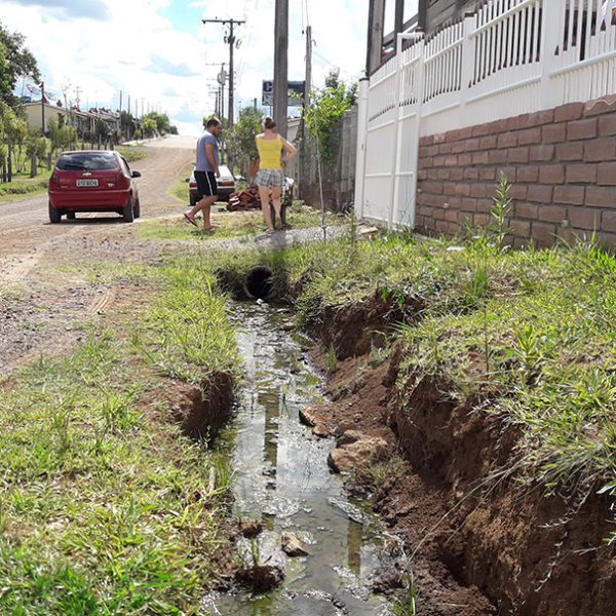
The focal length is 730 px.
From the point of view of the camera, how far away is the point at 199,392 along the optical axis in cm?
437

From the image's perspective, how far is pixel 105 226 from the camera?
13086 mm

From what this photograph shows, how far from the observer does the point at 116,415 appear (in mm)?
3629

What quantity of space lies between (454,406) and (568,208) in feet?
7.92

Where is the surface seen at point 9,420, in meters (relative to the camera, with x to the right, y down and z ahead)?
(-1.41, 0.53, 3.45)

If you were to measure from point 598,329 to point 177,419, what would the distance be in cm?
222

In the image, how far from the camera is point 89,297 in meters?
6.57

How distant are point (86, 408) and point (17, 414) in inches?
12.9

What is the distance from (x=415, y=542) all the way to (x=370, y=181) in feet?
28.7

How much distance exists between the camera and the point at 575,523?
2.51 meters

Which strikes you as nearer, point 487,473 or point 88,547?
point 88,547

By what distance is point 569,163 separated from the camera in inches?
212

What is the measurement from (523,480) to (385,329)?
2885 mm

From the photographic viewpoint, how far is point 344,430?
4684mm

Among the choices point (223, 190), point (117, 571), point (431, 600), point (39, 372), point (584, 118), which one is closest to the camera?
point (117, 571)

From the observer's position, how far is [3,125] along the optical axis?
3281 centimetres

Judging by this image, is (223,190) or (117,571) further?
(223,190)

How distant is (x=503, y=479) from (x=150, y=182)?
40.3 m

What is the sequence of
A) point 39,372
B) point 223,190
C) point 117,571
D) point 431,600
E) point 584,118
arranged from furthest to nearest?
point 223,190 → point 584,118 → point 39,372 → point 431,600 → point 117,571

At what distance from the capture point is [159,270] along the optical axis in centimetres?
810

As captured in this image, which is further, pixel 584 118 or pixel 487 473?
pixel 584 118

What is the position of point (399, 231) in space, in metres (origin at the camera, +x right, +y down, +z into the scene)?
(1.16, -0.97, 9.24)

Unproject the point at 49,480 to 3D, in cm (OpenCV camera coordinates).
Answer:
(-103, 69, 292)
